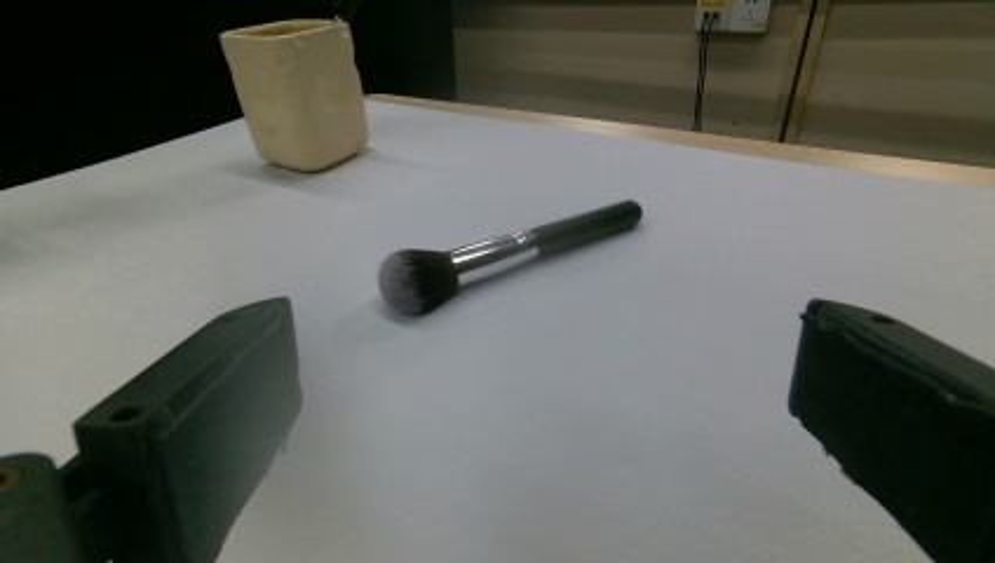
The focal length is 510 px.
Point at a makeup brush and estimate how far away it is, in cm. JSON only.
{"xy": [505, 254], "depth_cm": 27.9}
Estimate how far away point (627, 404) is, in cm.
20.2
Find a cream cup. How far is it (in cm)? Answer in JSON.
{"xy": [294, 92], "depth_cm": 39.2}
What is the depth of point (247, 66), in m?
0.392
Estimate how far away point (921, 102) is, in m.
1.189
